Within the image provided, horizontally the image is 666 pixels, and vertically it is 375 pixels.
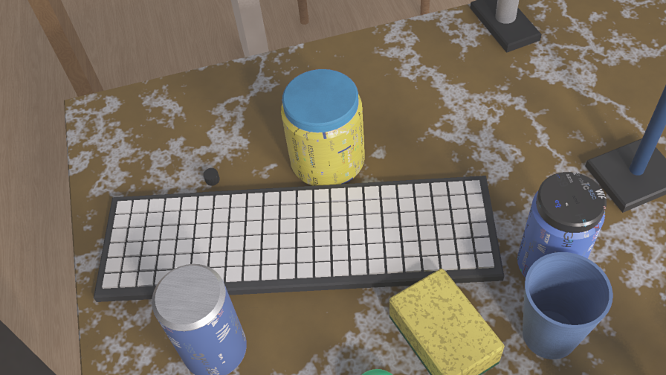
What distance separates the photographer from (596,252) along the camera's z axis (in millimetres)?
775

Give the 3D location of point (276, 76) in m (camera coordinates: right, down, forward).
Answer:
(-0.074, -0.147, 0.959)

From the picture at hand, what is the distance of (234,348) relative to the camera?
2.285ft

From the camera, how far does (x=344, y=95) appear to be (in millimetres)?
777

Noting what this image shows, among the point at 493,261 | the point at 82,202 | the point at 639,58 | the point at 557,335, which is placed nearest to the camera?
the point at 557,335

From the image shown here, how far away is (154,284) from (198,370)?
11.7cm

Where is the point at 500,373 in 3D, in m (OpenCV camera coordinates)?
(0.163, 0.181, 0.705)

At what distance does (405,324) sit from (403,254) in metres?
0.094

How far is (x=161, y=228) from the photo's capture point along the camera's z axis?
32.06 inches

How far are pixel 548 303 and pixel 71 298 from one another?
1375mm

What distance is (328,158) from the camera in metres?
0.796

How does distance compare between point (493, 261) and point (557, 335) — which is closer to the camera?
point (557, 335)

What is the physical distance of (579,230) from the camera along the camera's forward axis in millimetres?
657

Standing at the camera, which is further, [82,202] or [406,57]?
[406,57]

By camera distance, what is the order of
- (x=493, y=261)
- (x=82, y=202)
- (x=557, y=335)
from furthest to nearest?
(x=82, y=202) > (x=493, y=261) > (x=557, y=335)

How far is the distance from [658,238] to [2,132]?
1895mm

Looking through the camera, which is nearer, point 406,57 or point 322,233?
point 322,233

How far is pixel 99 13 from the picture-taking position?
7.882 feet

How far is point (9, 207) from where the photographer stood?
1.963 m

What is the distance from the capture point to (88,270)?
2.641ft

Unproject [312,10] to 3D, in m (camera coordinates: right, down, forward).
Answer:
(-0.066, -0.570, 2.339)

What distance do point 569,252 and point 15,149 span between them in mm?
1809

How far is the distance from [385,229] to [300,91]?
175mm
